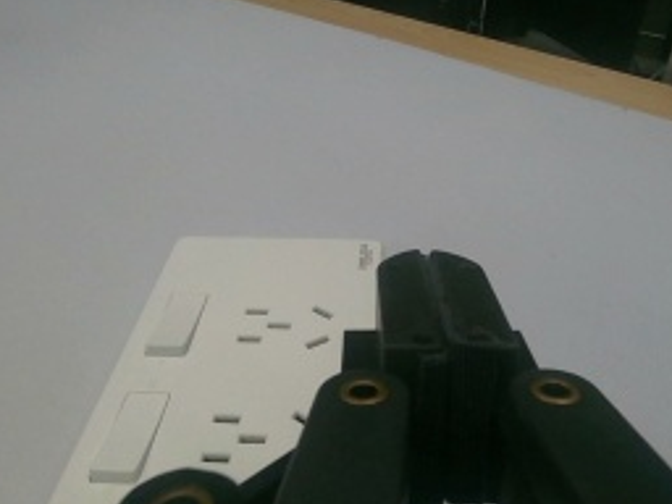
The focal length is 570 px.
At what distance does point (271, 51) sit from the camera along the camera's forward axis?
46.0cm

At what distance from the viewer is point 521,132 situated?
357mm

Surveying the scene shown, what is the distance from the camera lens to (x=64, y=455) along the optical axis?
7.77 inches

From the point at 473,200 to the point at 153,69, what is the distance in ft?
0.894

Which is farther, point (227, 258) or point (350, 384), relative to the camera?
point (227, 258)

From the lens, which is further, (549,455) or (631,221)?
(631,221)

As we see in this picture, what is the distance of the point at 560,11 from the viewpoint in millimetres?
2131

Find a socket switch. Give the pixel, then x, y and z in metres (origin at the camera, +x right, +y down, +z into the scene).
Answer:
[174,324], at (-0.058, 0.026, 0.207)

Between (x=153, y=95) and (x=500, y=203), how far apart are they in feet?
0.826

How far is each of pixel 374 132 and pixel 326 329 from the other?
0.191 meters

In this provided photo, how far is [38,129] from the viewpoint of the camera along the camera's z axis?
372 mm

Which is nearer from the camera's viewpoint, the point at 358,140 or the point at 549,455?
the point at 549,455

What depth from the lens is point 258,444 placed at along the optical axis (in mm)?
170

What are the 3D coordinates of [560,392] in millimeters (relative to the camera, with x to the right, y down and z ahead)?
(29, 18, 71)

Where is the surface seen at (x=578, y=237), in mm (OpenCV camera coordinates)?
(121, -7, 279)

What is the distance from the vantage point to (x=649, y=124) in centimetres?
36.2

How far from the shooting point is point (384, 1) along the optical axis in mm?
1826

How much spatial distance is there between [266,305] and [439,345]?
0.143 meters
